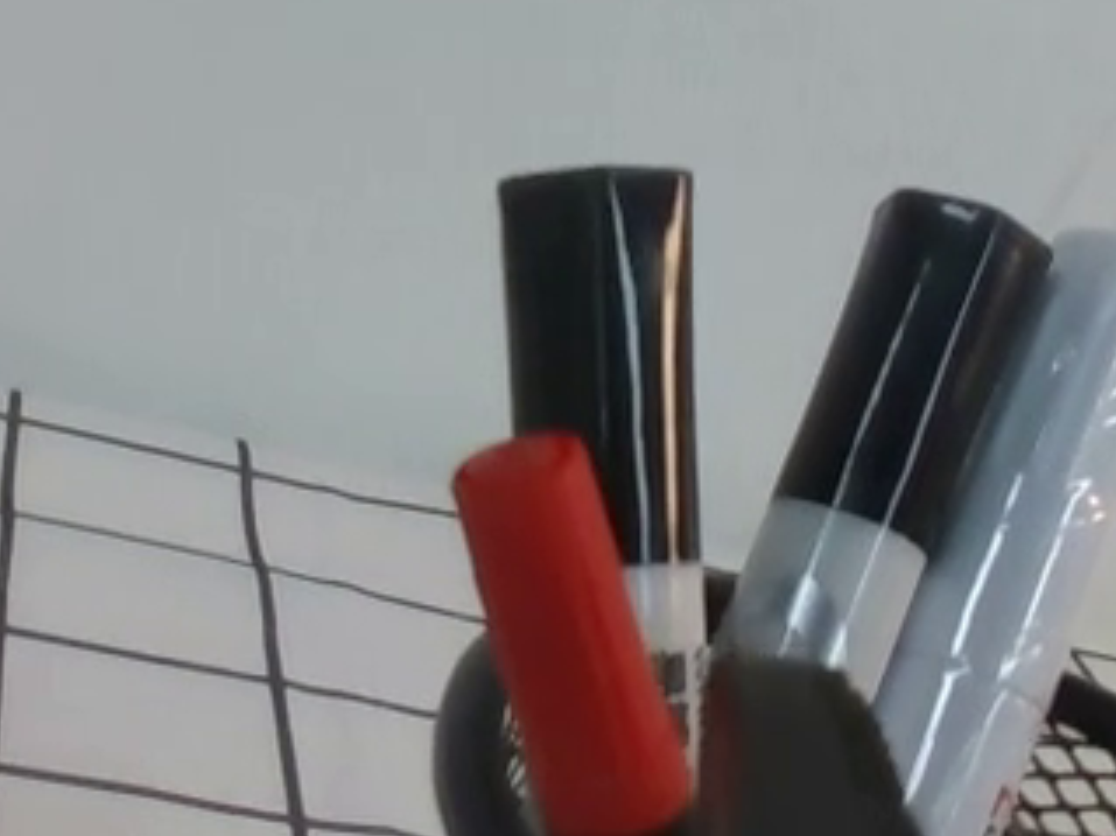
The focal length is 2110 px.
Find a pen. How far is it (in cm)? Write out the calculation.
Location: (946, 278)
Opposite edges: (810, 407), (960, 464)
Size in pixels = √((960 − 810)² + (464 − 407)²) = 160 px
Physical size ≈ 1.4 cm
Distance from the camera = focal length × physical size ÷ size in pixels = 2110 × 1.4 ÷ 160 = 18.5 cm
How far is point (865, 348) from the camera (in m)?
0.192
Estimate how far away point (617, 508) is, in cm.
16.5
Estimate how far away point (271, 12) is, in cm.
42.0
